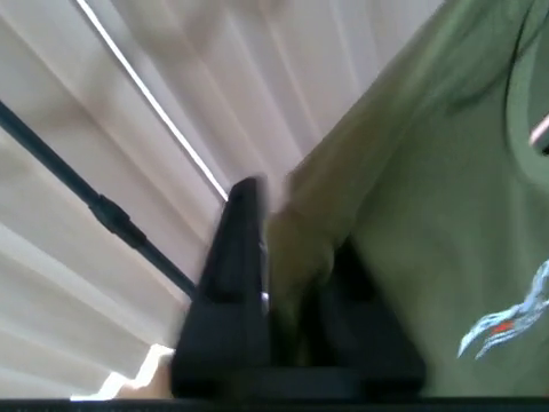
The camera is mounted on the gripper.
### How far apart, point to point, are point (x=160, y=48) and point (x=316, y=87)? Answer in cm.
30.9

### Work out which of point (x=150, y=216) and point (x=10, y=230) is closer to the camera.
point (x=10, y=230)

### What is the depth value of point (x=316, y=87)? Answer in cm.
74.2

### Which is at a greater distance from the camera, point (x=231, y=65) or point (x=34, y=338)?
point (x=34, y=338)

